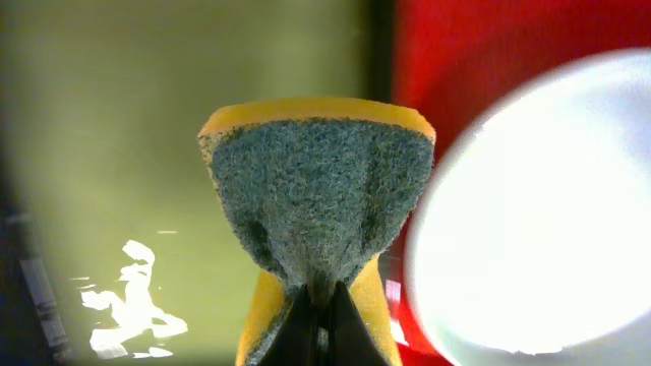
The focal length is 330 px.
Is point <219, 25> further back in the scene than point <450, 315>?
Nope
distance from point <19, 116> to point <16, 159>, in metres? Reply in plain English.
Straight-line distance, point <19, 116> to point <16, 159>: 0.021 metres.
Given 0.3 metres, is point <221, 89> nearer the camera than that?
Yep
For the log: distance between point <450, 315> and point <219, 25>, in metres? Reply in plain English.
The straight-line distance between point <450, 315> and point <219, 25> is 0.192 metres.
